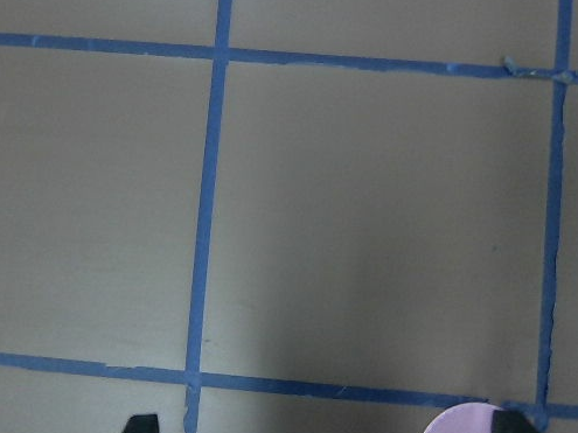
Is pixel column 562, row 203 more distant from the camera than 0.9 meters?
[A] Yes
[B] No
[B] No
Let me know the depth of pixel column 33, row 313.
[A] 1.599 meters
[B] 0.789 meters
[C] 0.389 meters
[C] 0.389 meters
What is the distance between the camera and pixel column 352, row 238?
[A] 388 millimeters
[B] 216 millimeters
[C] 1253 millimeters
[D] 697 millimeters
[A] 388 millimeters
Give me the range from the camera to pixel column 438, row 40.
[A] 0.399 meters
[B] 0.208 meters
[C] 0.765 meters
[A] 0.399 meters
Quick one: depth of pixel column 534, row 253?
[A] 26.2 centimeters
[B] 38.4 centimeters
[B] 38.4 centimeters
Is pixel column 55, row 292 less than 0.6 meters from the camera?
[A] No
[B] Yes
[B] Yes
